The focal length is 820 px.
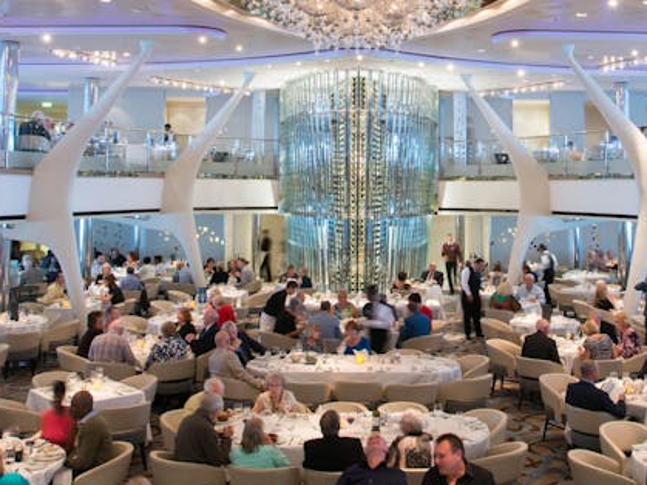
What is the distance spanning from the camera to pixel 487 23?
50.4ft

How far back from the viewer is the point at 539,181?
18.9m

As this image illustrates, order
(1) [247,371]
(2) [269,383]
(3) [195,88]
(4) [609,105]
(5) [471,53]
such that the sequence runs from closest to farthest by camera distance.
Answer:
(2) [269,383]
(1) [247,371]
(4) [609,105]
(5) [471,53]
(3) [195,88]

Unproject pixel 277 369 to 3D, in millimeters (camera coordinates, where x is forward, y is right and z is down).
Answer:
(9790, -537, 1506)

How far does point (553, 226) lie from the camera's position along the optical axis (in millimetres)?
19085

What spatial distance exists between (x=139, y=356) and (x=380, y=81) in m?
12.8

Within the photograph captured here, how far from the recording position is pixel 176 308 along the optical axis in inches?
592

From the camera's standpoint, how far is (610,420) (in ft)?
24.6

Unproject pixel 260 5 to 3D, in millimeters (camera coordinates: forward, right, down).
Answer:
(9905, -754, -2857)

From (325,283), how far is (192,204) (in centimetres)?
435

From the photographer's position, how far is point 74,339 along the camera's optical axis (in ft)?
45.3

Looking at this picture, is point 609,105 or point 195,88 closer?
point 609,105

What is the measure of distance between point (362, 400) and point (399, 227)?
1353cm

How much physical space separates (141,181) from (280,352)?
9.11m

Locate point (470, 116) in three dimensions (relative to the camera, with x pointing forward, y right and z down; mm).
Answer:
(27076, 4927, -4222)

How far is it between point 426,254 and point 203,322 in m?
12.9

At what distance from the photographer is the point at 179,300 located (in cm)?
1700

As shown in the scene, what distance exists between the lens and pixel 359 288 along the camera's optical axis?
2174 centimetres

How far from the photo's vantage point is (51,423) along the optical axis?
7.11 m

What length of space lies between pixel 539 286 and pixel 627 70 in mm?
7102

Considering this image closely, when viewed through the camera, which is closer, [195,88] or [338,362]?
[338,362]

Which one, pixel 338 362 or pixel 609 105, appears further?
pixel 609 105

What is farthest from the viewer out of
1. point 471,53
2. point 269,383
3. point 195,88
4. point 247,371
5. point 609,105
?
point 195,88
